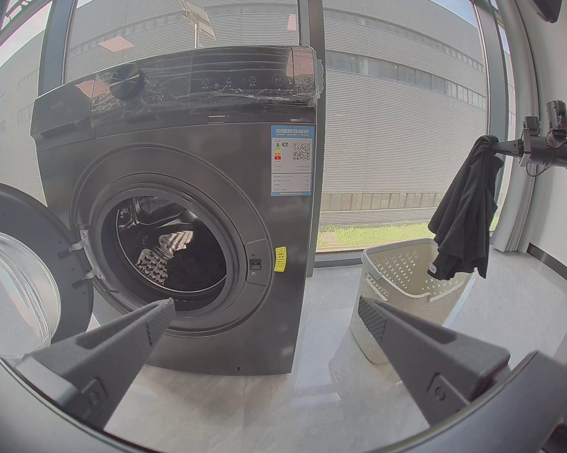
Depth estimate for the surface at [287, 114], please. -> Around 10.3 inches.
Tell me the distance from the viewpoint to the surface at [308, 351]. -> The surface at [308, 351] sits about 26.2 inches away.
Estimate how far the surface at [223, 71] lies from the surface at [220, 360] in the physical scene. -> My estimate is 26.9 inches.
